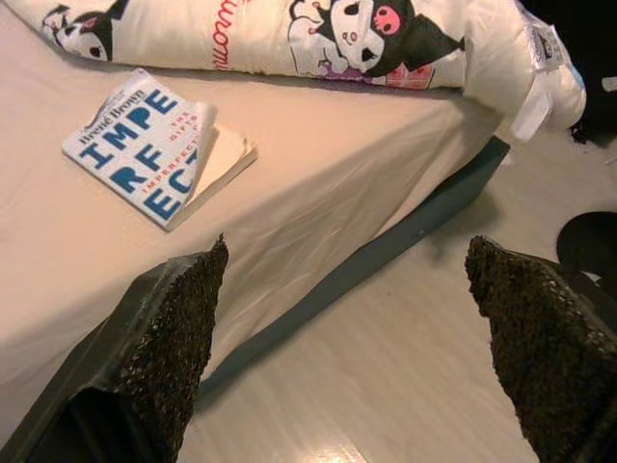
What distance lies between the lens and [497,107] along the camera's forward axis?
23.14 inches

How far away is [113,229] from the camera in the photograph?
17.13 inches

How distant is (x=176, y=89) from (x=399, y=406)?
0.671 m

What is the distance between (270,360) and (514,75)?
639 millimetres

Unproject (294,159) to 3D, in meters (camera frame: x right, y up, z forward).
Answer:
(-0.018, 0.089, 0.505)

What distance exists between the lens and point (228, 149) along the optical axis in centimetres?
48.6

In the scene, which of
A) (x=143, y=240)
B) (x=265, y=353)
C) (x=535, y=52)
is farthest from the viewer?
(x=265, y=353)

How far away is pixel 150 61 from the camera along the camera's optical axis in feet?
1.874

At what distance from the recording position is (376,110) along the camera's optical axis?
1.837ft

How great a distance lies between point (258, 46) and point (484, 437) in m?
0.761

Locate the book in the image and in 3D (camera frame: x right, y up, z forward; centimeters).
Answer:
(145, 145), at (-20.3, 10.5, 48.8)

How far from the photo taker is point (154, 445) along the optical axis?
68mm

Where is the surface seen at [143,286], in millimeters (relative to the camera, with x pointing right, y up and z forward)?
(-32, -11, 76)

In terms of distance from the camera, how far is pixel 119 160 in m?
0.478

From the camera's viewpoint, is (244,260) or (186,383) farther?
(244,260)

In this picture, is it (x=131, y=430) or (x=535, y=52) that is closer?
(x=131, y=430)

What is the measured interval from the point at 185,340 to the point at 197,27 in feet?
1.833

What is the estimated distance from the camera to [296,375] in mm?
771
